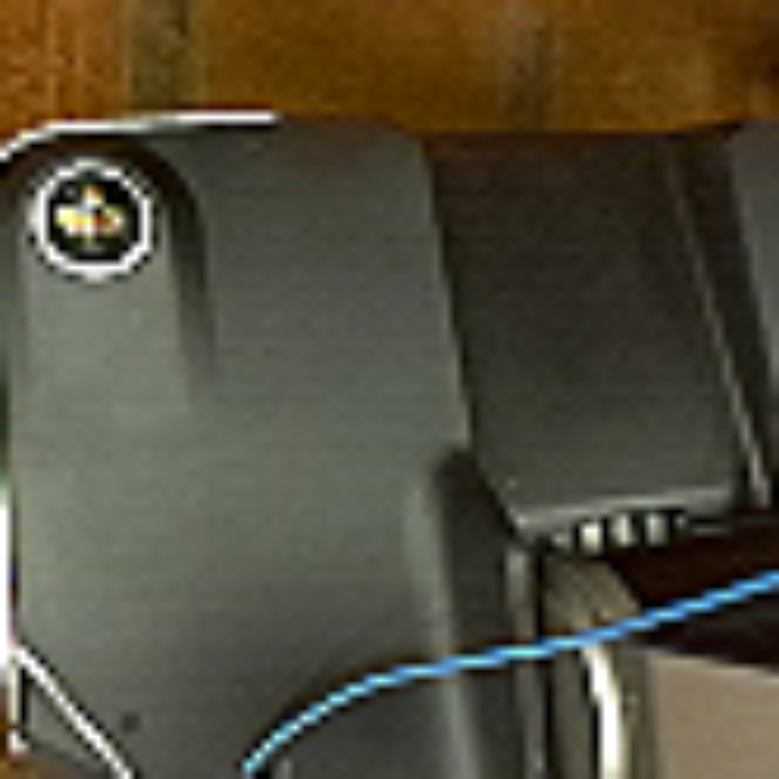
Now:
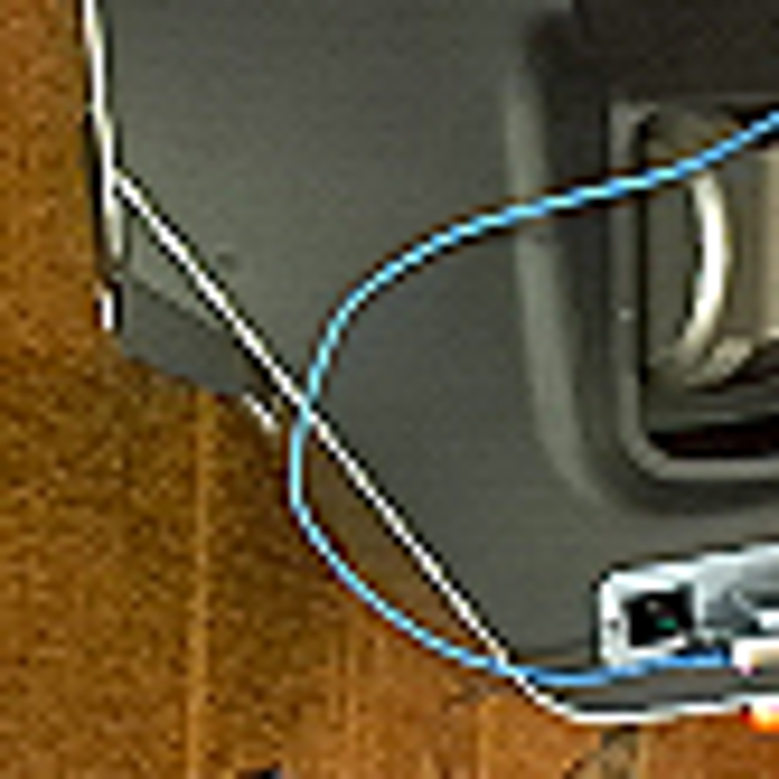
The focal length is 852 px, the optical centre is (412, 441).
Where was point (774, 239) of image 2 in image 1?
[668, 736]
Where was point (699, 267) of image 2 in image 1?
[599, 738]
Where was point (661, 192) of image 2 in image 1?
[561, 660]
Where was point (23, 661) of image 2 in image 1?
out of view
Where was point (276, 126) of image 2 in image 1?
[182, 583]
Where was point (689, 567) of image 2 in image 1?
out of view
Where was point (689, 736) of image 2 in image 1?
out of view
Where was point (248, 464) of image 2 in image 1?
out of view
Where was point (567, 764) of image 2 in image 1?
out of view
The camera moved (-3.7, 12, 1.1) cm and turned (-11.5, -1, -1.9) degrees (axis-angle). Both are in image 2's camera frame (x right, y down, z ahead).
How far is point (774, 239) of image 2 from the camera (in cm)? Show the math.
Same point in image 1: (668, 736)
Lens distortion: small
Corrected for the turn = (668, 736) rotated by (11.5, 1, 1.9) degrees = (665, 564)
Parallax in y = 564 - 239 = 325 px
Pixels from centre = 564 - 441 = 123 px
Depth = (focal length * move down - pixels from centre * move ahead) / parallax = (852 * 12 - 123 * 1.1) / 325 = (10224 - 135.3) / 325 = 10088.7 / 325 = 31.0 cm
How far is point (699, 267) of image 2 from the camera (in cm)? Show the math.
Same point in image 1: (599, 738)
Lens distortion: small
Corrected for the turn = (599, 738) rotated by (11.5, 1, 1.9) degrees = (599, 563)
Parallax in y = 563 - 267 = 296 px
Pixels from centre = 563 - 441 = 122 px
Depth = (focal length * move down - pixels from centre * move ahead) / parallax = (852 * 12 - 122 * 1.1) / 296 = (10224 - 134.2) / 296 = 10089.8 / 296 = 34.1 cm
